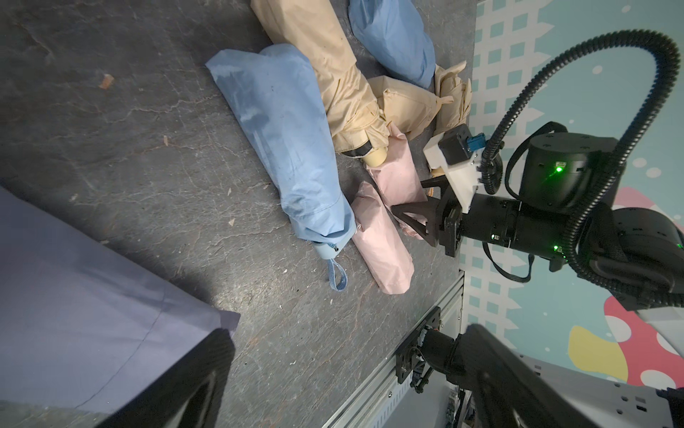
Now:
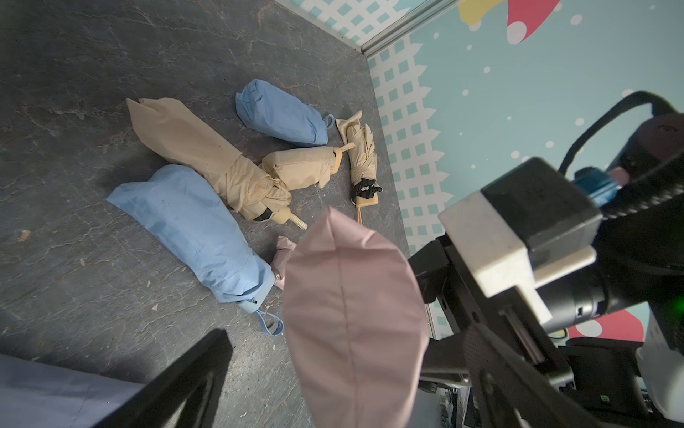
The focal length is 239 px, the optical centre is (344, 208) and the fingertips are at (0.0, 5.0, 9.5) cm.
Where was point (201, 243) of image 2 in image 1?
[300, 158]
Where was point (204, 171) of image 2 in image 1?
[316, 67]
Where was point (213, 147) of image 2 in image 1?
[335, 36]
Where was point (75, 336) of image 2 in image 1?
[148, 228]
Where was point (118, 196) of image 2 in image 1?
[220, 65]
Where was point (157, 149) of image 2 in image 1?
[268, 18]
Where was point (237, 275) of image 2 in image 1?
[328, 212]
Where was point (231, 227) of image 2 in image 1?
[330, 151]
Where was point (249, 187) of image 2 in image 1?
[358, 107]
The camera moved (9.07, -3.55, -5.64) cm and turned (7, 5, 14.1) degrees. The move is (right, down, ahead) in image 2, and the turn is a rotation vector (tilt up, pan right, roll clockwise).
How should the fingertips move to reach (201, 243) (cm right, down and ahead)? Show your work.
Same point in image 1: (300, 158)
Lens distortion: small
With the camera's turn undone = (300, 158) rotated by (-7, -5, -14.1) degrees = (272, 202)
Shift in x = 272 - 201 = 71 px
Pixels from centre = 272 - 344 = -72 px
Depth = (focal length * move right - pixels from centre * move ahead) / shift = (239 * 9.07 - (-72) * (-5.64)) / 71 = (2167.73 - 406.08) / 71 = 1761.65 / 71 = 24.8 cm
Right of the camera ~ -14.9 cm
Down from the camera ~ 3.4 cm
From the fingertips = (right, down, depth) - fingertips = (-14.9, 3.4, 24.8) - (0.0, 5.0, 9.5) = (-14.9, -1.6, 15.3) cm
Would closing now pinch that exact spot? no
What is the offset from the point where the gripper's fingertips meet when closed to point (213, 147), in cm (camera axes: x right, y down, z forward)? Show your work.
Same point in image 1: (335, 36)
Lens distortion: small
With the camera's turn undone = (335, 36) rotated by (-7, -5, -14.1) degrees = (280, 84)
Shift in x = 280 - 213 = 67 px
Pixels from centre = 280 - 344 = -64 px
Depth = (focal length * move right - pixels from centre * move ahead) / shift = (239 * 9.07 - (-64) * (-5.64)) / 67 = (2167.73 - 360.96) / 67 = 1806.77 / 67 = 27.0 cm
Right of the camera ~ -14.9 cm
Down from the camera ~ -6.5 cm
From the fingertips = (right, down, depth) - fingertips = (-14.9, -6.5, 27.0) - (0.0, 5.0, 9.5) = (-14.9, -11.5, 17.5) cm
Would closing now pinch that exact spot? no
